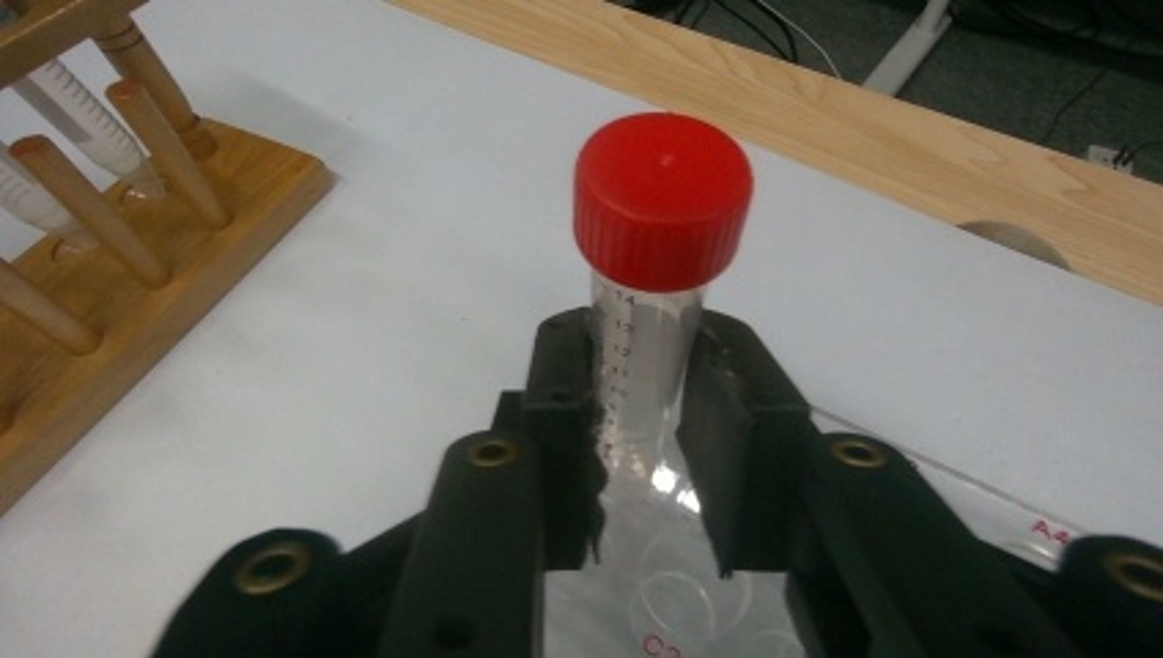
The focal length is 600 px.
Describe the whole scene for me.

A black gripper holds a clear graduated tube with a red cap above a white work surface. A wooden rack with more clear tubes stands at the left, and a clear plastic plate with red markings lies at the lower right. Behind a pale wooden edge, cables can be seen over a dark floor.

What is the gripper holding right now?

A clear capped tube

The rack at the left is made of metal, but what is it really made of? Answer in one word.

Wood

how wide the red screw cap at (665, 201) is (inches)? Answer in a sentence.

The estimated width of the red screw cap at (665, 201) is 0.7 in.

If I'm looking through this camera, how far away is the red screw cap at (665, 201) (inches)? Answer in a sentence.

Relative to the camera, the red screw cap at (665, 201) sits at a depth of 2.2 in.

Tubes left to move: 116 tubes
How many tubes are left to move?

116 tubes

